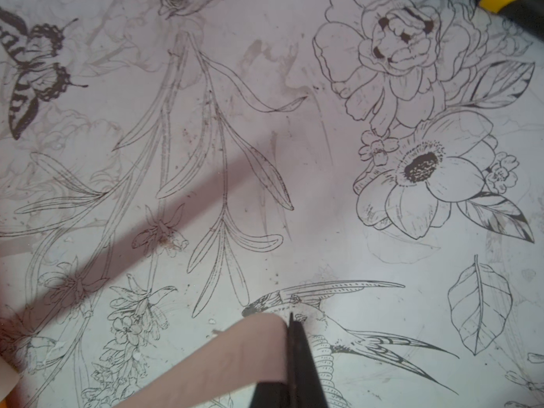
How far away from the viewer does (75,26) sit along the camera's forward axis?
191mm

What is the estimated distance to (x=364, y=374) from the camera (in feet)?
0.591

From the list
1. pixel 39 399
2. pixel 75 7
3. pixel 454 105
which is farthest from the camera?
pixel 39 399

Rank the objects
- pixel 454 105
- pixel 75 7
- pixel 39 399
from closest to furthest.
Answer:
pixel 454 105 < pixel 75 7 < pixel 39 399

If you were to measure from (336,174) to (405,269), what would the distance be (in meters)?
0.074

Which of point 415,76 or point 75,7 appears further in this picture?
point 75,7

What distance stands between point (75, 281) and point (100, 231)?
1.52 inches

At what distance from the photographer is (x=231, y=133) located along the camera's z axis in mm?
181

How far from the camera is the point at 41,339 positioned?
0.208 m

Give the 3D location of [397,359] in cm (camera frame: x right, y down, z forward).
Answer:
(8.4, 9.6, 17.7)

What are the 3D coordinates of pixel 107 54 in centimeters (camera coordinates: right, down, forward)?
(-11.6, -10.0, 18.9)

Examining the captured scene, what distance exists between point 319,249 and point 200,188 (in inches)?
3.58

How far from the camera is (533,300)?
164 mm

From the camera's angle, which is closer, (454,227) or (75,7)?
(454,227)

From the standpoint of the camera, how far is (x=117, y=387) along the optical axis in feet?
0.666

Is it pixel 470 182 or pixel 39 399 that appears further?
pixel 39 399

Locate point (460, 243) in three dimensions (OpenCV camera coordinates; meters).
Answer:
(0.123, 0.024, 0.167)

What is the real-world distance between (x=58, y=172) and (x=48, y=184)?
0.011m

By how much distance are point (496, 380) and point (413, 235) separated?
102mm

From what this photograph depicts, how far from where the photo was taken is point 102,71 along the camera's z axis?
19.0 centimetres

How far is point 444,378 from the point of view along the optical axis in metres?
0.174

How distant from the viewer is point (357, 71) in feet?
0.551

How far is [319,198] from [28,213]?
0.211 meters
